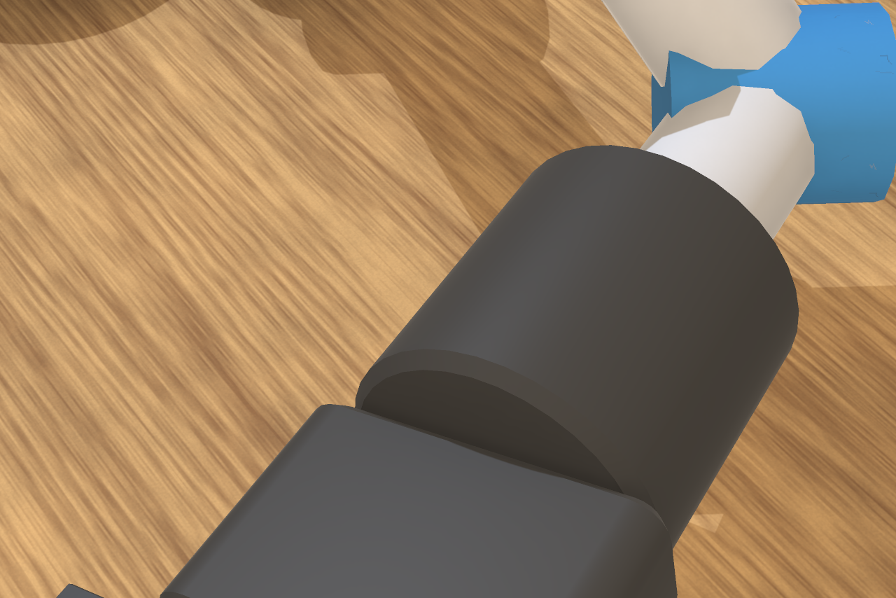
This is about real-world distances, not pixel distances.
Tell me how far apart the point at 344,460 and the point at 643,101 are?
9.45 inches

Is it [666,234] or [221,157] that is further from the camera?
[221,157]

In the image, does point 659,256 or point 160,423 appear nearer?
point 659,256

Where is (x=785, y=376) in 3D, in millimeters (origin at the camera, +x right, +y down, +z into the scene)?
(97, 22, 458)

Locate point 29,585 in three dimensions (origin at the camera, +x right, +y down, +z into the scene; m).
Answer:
(-0.112, 0.077, 0.426)

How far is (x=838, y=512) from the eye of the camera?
43.0 centimetres

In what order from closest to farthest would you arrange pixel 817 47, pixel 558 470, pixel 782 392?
pixel 558 470, pixel 817 47, pixel 782 392

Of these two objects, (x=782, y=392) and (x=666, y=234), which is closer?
(x=666, y=234)

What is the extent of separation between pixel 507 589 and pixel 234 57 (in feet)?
0.99

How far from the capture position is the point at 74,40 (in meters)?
0.56

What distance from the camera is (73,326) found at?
48.0cm

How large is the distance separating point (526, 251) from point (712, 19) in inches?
3.80

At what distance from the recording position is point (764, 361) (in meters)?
0.35

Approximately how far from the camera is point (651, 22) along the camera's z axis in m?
0.40

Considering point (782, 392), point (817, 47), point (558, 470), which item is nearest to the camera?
point (558, 470)

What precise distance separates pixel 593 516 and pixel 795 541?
0.14 metres

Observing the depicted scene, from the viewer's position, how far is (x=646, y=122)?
20.58 inches

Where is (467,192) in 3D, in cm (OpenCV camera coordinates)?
(0.6, -3.4, 50.7)

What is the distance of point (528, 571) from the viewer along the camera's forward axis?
298 millimetres

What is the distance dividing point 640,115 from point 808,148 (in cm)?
13.0

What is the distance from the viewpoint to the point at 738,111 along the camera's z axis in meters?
0.39

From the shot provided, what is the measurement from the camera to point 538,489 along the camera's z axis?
313 mm
